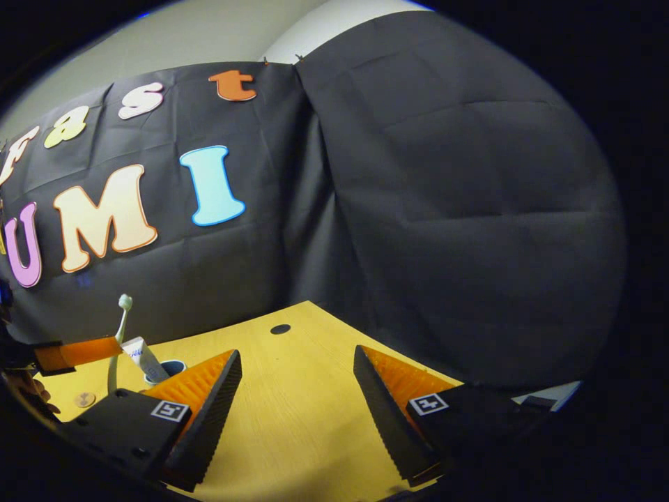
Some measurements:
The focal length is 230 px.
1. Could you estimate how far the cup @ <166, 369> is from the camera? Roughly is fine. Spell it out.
Twenty-four centimetres.
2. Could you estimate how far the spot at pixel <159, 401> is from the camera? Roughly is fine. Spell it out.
Five centimetres.
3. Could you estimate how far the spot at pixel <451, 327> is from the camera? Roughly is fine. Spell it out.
Sixty centimetres.
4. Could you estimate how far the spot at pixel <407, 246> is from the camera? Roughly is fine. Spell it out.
Sixty-seven centimetres.
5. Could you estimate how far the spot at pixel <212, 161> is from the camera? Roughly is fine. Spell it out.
Sixty-one centimetres.
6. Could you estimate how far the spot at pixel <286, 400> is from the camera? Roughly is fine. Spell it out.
Twenty-six centimetres.
